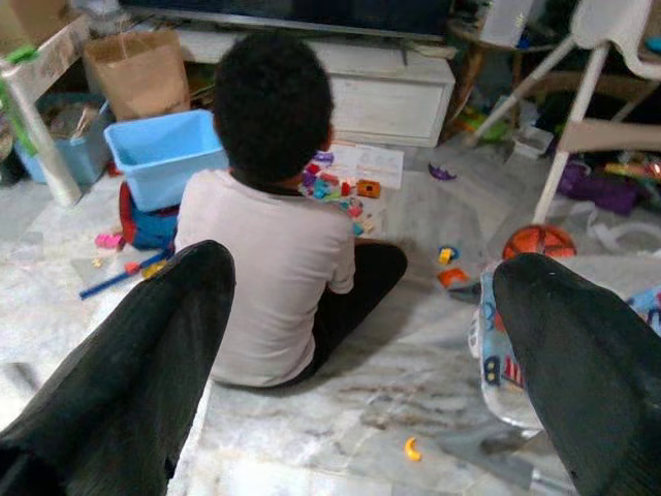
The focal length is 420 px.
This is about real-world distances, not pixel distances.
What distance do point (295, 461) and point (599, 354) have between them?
32.69 inches

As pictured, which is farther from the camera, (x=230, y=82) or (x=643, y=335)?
(x=230, y=82)

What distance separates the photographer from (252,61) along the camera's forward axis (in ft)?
1.67

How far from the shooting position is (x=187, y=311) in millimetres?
75

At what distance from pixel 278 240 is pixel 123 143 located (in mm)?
809

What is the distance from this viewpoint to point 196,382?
82 millimetres

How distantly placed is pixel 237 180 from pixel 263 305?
0.20 meters

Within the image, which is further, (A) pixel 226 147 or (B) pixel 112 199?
(B) pixel 112 199

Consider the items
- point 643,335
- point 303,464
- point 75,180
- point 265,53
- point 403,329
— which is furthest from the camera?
point 75,180

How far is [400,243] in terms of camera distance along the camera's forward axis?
1.20 metres

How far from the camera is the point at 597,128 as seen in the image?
3.532 feet

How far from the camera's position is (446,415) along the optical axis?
86.8cm

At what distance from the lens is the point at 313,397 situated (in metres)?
0.88

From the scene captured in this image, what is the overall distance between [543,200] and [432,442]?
713 millimetres

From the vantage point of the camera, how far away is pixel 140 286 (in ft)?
0.25

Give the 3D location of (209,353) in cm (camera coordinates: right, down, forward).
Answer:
(-2.6, 2.4, 9.0)

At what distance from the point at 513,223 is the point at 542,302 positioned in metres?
1.31

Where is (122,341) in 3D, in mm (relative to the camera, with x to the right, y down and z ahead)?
(-31, 14, 62)

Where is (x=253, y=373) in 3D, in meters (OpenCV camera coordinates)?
(-0.142, 0.237, 0.766)

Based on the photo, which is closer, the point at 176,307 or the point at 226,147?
the point at 176,307

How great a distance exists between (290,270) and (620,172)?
123.9 cm

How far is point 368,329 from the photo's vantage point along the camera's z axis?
3.274 feet

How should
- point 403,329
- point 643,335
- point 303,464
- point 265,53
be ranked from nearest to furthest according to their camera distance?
1. point 643,335
2. point 265,53
3. point 303,464
4. point 403,329
